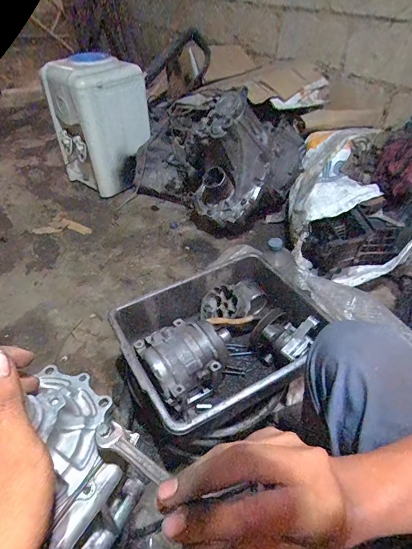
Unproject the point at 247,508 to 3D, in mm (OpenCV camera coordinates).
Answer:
(24, 133, 197)

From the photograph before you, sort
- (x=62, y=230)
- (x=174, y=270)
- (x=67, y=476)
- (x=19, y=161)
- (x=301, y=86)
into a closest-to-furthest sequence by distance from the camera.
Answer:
(x=67, y=476) → (x=174, y=270) → (x=62, y=230) → (x=301, y=86) → (x=19, y=161)

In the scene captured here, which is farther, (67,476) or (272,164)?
(272,164)

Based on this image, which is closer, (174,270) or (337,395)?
(337,395)

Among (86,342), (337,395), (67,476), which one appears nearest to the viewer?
(67,476)

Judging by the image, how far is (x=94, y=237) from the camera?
4.287 feet

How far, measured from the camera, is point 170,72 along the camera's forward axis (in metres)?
1.481

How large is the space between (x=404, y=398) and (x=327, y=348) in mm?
92

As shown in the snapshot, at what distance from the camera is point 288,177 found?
4.082 feet

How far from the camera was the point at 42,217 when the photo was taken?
4.548ft

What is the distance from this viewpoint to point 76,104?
123.9cm

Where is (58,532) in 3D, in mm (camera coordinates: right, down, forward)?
(-97, 170, 229)

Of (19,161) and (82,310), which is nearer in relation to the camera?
(82,310)

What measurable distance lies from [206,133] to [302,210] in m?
0.387

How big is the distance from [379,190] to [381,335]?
0.814 meters

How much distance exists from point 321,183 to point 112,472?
1.048 meters

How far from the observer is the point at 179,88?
1.487m

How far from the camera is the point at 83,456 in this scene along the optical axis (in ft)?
0.854

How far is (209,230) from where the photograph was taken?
1.308 m

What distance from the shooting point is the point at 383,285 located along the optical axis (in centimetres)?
117.9

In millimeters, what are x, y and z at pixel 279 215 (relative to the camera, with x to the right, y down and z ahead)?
(290, -232, 1374)

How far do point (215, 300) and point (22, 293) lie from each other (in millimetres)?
672

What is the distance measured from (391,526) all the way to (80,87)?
4.567ft
